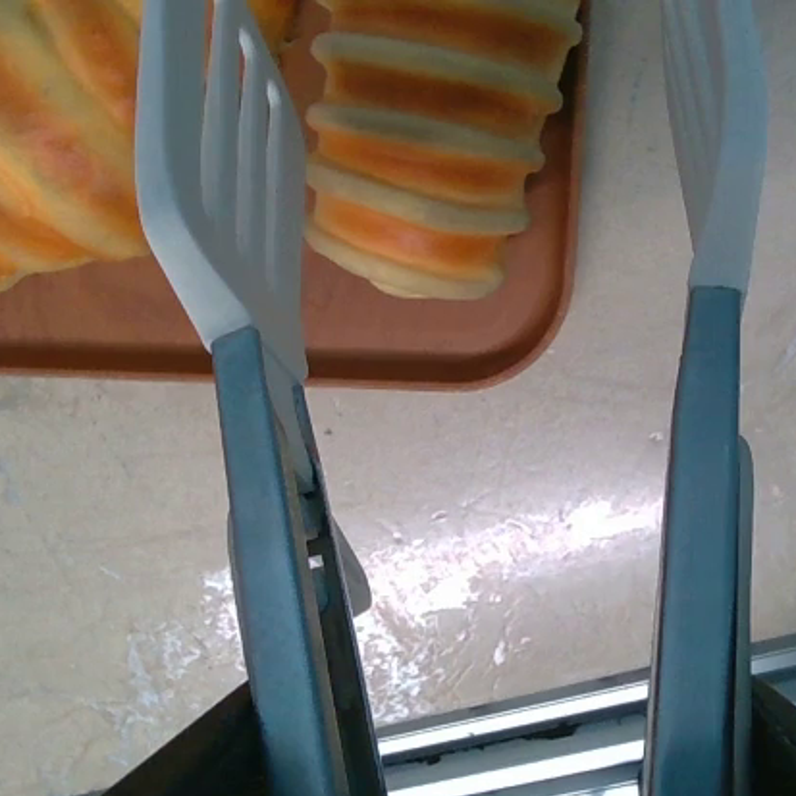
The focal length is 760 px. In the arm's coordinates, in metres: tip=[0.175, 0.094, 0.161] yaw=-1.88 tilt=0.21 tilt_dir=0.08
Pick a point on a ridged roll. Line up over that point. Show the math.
Ridged roll: at (440, 91)
Going straight down, the gripper lands at: (541, 420)
Gap right in the picture ≈ -0.023 m
Gap up in the picture ≈ 0.091 m
Picture right, in the arm's axes = (cos(yaw), sin(yaw)) = (cos(-1.88), sin(-1.88)) = (-0.304, -0.953)
Picture up, in the arm's axes = (-sin(yaw), cos(yaw)) = (0.953, -0.304)
Move = gap right × picture right + gap up × picture up = -0.023 × (-0.304, -0.953) + 0.091 × (0.953, -0.304) = (0.094, -0.006) m
Goal = tip + move = (0.175, 0.094) + (0.094, -0.006) = (0.269, 0.088) m
Distance to move = √(0.094² + (-0.006)²) = 0.094 m
Lined up to begin with (within 0.02 m)? 0.094 ≥ 0.02, so no
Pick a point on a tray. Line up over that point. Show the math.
Tray: at (101, 318)
Going straight down, the gripper lands at: (541, 420)
Gap right in the picture ≈ -0.144 m
Gap up in the picture ≈ 0.034 m
Picture right, in the arm's axes = (cos(yaw), sin(yaw)) = (cos(-1.88), sin(-1.88)) = (-0.304, -0.953)
Picture up, in the arm's axes = (-sin(yaw), cos(yaw)) = (0.953, -0.304)
Move = gap right × picture right + gap up × picture up = -0.144 × (-0.304, -0.953) + 0.034 × (0.953, -0.304) = (0.076, 0.127) m
Goal = tip + move = (0.175, 0.094) + (0.076, 0.127) = (0.251, 0.221) m
Distance to move = √(0.076² + 0.127²) = 0.148 m
Lined up to begin with (within 0.02 m)? 0.148 ≥ 0.02, so no
